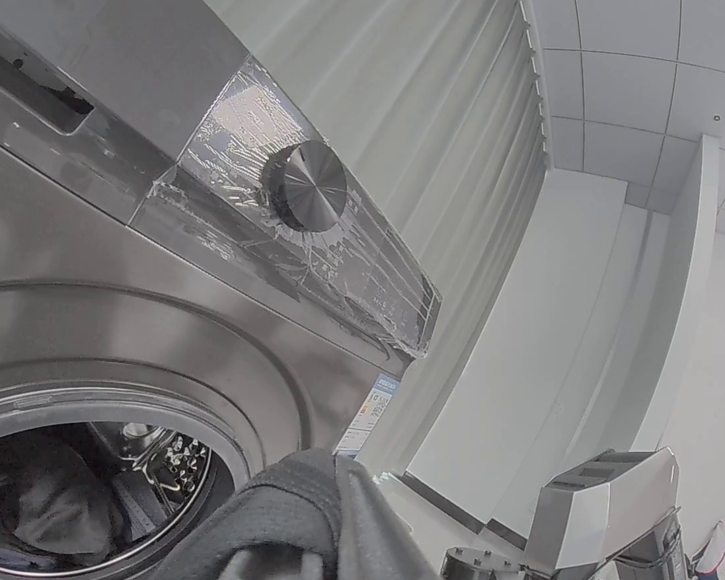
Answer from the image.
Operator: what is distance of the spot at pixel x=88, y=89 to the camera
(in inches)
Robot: It's roughly 4.0 in from the lens.
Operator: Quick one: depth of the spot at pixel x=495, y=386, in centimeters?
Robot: Roughly 241.1 cm.
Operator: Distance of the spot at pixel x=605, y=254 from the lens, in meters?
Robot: The camera is 2.374 m from the spot at pixel x=605, y=254.
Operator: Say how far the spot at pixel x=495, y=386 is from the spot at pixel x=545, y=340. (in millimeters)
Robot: Approximately 496 mm.
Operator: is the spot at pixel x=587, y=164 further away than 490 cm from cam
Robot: nope
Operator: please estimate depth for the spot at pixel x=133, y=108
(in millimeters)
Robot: The spot at pixel x=133, y=108 sits about 121 mm away.
